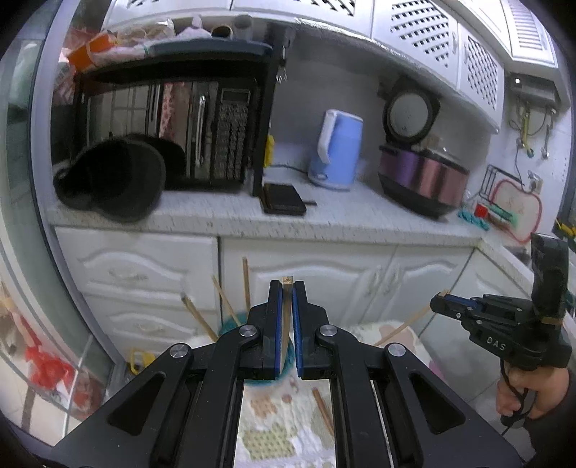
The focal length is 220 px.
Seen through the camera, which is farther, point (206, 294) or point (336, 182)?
point (336, 182)

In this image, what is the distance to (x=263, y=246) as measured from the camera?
462 mm

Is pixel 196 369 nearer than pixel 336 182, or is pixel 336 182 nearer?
pixel 196 369

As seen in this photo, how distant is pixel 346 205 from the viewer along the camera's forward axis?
22.02 inches

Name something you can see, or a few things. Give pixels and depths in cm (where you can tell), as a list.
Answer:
- cup [230, 324]
- microwave [202, 133]: 40.4 cm
- wooden chopstick [287, 313]

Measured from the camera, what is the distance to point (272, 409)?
0.31 metres

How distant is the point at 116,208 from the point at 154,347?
19.71 inches

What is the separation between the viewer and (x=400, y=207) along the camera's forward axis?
654 mm

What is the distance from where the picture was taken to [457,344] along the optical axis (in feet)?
2.10

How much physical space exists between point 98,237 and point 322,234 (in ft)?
1.62

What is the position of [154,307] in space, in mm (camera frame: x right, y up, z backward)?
(-338, -189, -488)

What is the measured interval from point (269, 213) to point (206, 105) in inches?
10.30

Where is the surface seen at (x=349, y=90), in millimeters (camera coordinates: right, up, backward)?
(256, 570, -713)

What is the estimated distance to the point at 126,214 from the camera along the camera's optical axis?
34.0cm

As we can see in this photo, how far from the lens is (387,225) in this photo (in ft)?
1.59

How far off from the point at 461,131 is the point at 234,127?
3.799 feet

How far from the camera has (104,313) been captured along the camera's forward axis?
1.584ft

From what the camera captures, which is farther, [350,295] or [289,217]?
[350,295]
